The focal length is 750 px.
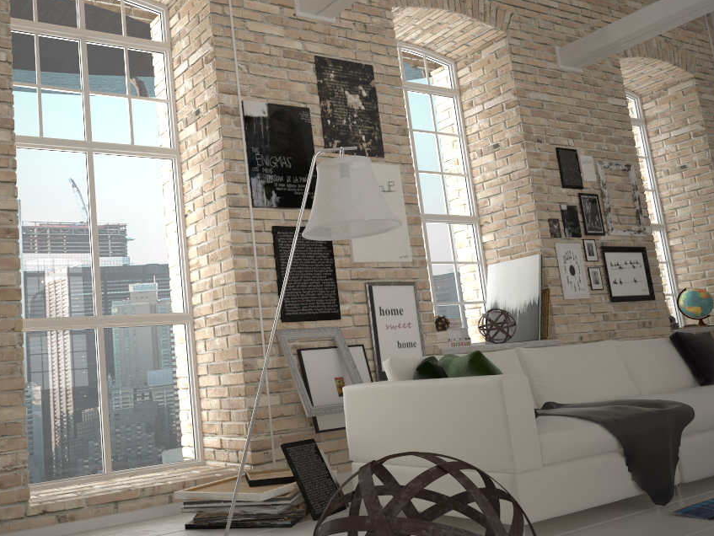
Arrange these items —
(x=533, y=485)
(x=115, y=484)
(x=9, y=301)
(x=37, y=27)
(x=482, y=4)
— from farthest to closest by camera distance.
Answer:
(x=482, y=4) > (x=37, y=27) > (x=115, y=484) > (x=9, y=301) > (x=533, y=485)

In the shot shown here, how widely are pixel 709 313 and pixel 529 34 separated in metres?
3.99

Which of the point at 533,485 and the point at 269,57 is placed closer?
the point at 533,485

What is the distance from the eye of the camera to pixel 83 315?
4967mm

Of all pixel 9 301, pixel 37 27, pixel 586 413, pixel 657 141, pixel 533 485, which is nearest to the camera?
pixel 533 485

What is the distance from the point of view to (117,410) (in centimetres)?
502

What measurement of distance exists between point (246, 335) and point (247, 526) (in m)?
1.42

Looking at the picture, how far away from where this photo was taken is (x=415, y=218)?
6.16m

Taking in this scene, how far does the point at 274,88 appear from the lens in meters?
5.49

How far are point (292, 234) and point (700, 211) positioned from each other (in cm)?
593

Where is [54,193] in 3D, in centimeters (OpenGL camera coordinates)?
(-210, 52, -497)

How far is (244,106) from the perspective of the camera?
5256mm

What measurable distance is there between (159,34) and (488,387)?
396cm

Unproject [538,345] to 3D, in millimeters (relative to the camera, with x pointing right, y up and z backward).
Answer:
(1506, -656, -6760)

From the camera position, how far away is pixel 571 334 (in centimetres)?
713

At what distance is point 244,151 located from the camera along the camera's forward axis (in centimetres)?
521

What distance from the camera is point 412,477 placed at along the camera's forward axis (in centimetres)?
369

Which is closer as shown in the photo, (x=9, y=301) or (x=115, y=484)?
(x=9, y=301)

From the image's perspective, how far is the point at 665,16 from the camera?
6981 millimetres

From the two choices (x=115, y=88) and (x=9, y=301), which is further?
(x=115, y=88)

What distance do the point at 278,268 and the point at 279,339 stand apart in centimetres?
49

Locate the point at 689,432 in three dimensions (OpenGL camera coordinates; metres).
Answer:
(1.60, -0.80, -4.06)

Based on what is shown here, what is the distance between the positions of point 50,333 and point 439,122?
14.5 feet
